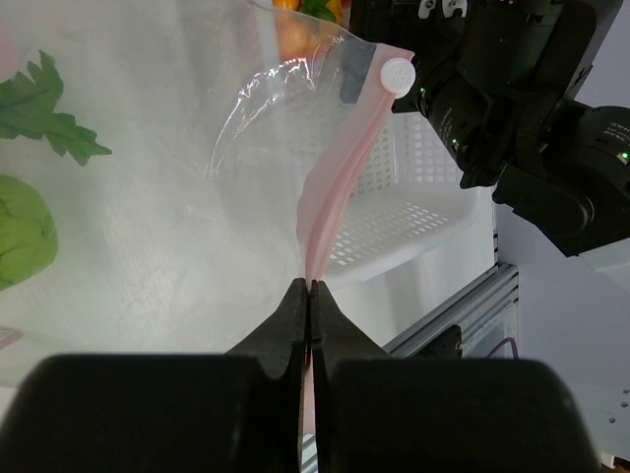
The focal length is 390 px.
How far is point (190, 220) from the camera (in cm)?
34.7
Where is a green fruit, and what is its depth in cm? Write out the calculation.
Position in the image: (27, 226)
Edges: (29, 185), (29, 277)
Span in the image = 277 - 185 = 92 px
True span ~ 6.6 cm
Distance from the camera = focal length * true span / span in the image = 390 * 6.6 / 92 = 28.0 cm
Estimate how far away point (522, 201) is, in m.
0.235
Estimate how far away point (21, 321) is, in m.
0.284
